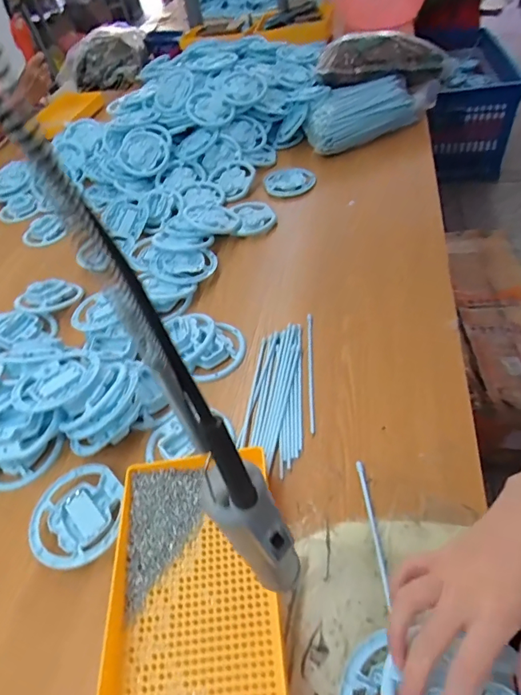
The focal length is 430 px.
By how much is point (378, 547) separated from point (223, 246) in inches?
20.80

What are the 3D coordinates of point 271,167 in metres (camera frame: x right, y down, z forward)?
(0.023, -0.393, 0.945)

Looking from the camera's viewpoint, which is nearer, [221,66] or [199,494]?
[199,494]

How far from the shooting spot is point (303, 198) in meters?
0.84

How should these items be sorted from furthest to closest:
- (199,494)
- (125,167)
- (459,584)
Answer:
1. (125,167)
2. (199,494)
3. (459,584)

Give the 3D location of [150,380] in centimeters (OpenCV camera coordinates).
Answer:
(-14.6, 4.4, 57.4)

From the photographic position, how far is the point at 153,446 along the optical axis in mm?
508

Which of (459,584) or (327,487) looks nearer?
(459,584)

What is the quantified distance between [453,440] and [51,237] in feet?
2.64

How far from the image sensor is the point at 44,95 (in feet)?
4.17

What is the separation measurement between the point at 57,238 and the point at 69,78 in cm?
95.3

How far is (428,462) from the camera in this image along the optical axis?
0.45 metres

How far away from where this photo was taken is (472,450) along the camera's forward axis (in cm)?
45.0

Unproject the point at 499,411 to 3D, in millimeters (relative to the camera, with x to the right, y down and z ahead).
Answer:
(563, 152, 1023)

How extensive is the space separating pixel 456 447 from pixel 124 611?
36.1cm

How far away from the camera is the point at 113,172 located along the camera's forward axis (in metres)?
0.89

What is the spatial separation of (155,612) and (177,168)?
2.644 feet

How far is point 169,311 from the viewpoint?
64.8 centimetres

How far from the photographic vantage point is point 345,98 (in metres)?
0.91

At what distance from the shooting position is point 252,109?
944 mm

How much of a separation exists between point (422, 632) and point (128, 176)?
888mm

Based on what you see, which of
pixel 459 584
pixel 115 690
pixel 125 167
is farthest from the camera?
pixel 125 167

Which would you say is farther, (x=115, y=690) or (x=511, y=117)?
(x=511, y=117)
